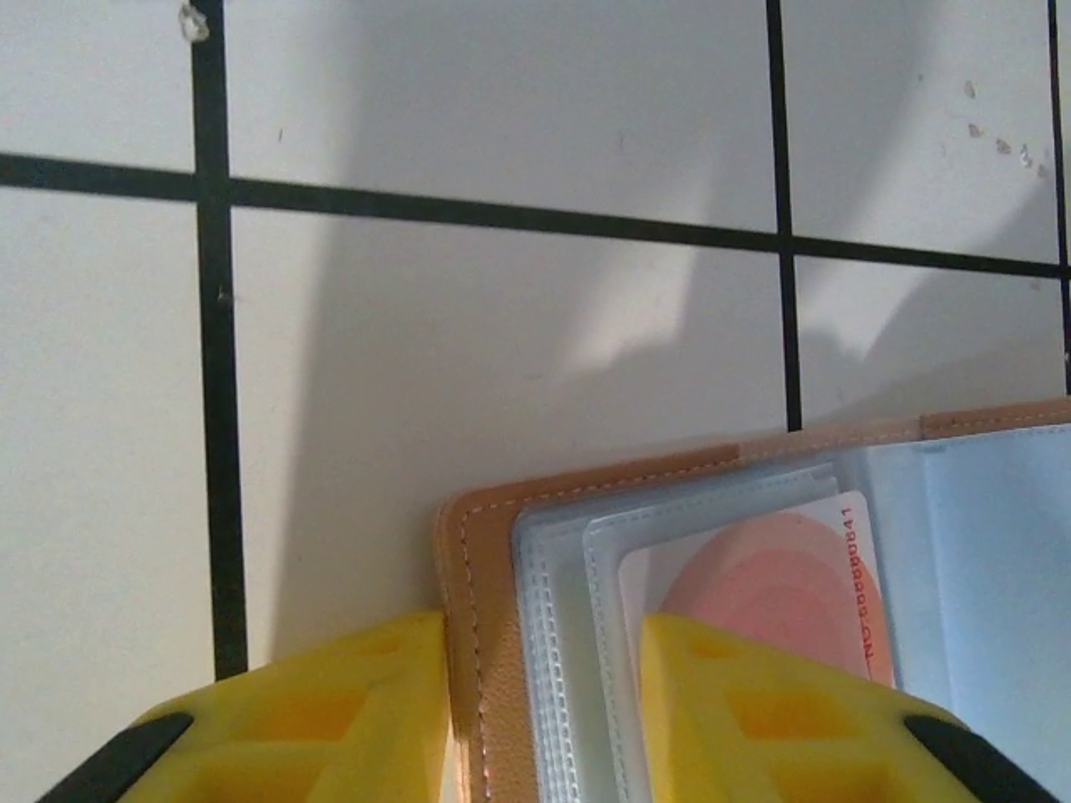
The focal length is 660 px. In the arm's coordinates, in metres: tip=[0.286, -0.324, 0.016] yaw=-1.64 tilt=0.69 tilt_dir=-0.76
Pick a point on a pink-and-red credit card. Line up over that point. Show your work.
Pink-and-red credit card: at (770, 577)
Going straight down, the gripper lands at: (542, 646)
Offset right in the picture ~ 0.038 m
Offset up in the picture ~ 0.007 m
Picture right, in the arm's axes = (cos(yaw), sin(yaw)) = (cos(-1.64), sin(-1.64)) = (-0.069, -0.998)
Picture up, in the arm's axes = (-sin(yaw), cos(yaw)) = (0.998, -0.069)
Move = offset right * picture right + offset up * picture up = 0.038 * (-0.069, -0.998) + 0.007 * (0.998, -0.069) = (0.004, -0.038) m
Goal = tip + move = (0.286, -0.324) + (0.004, -0.038) = (0.290, -0.362) m
Length of the move = sqrt(0.004**2 + (-0.038)**2) = 0.038 m
Lined up to begin with (within 0.02 m)? 0.038 >= 0.02, so no
